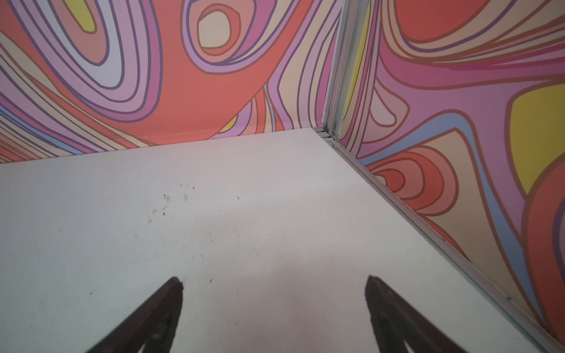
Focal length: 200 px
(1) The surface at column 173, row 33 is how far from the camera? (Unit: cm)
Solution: 34.2
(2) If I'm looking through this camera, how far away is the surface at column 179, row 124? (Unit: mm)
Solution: 421
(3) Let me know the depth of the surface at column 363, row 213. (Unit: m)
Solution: 0.264
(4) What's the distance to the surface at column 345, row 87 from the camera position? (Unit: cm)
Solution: 44.7
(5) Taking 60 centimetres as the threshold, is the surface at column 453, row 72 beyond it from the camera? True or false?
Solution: False.
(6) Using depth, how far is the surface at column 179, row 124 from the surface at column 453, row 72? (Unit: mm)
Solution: 458
